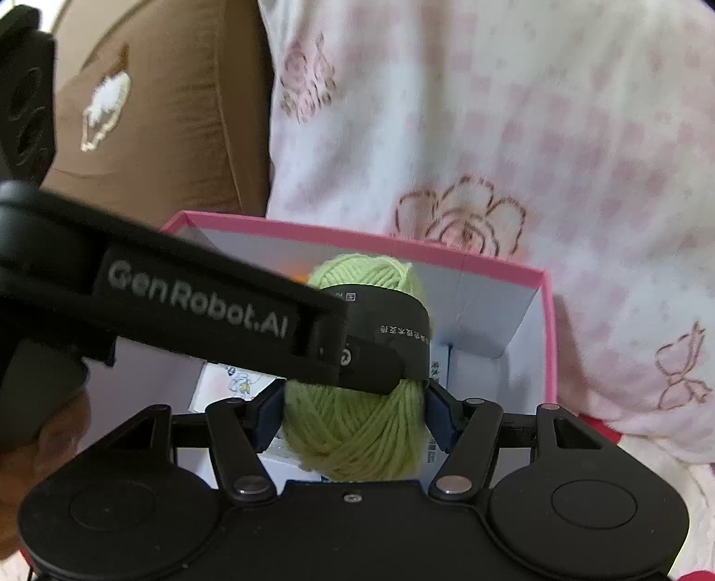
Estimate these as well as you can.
Length of the straight line joining pixel x=538, y=547 and pixel x=241, y=375?
1: 35 inches
2: 17 inches
3: 4 inches
4: 8 inches
-> 4: 8 inches
Calculate the distance from pixel x=401, y=375 to pixel x=459, y=213.
1: 6 inches
2: 3 inches
-> 1: 6 inches
What's the straight distance from pixel x=569, y=145 over to pixel x=176, y=296?
1: 6 inches
2: 19 inches
3: 13 inches
4: 9 inches
-> 4: 9 inches
Which is further into the scene, pixel x=459, y=213 or pixel x=176, y=296?
1: pixel x=176, y=296
2: pixel x=459, y=213
-> 2: pixel x=459, y=213
If I'm looking through this camera, how far away is pixel x=241, y=375?
1: 3 inches
2: 5 inches
3: 2 inches
4: 8 inches
-> 4: 8 inches
From where this photo was taken, how far away is pixel x=151, y=204?
1: 12 inches
2: 3 inches
3: 1 inch
4: 6 inches
-> 1: 12 inches
Which is more close to camera, pixel x=569, y=145 or pixel x=401, y=375?
1: pixel x=401, y=375
2: pixel x=569, y=145
-> 1: pixel x=401, y=375
